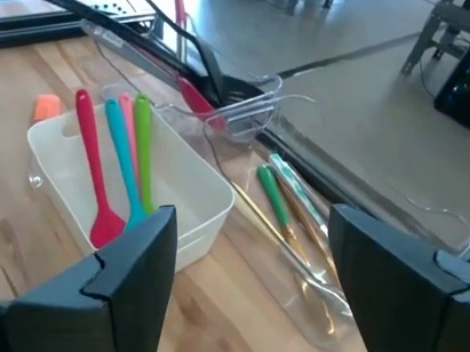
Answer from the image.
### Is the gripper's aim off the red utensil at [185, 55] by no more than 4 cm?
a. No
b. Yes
a.

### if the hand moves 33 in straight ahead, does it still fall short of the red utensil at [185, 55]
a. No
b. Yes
a.

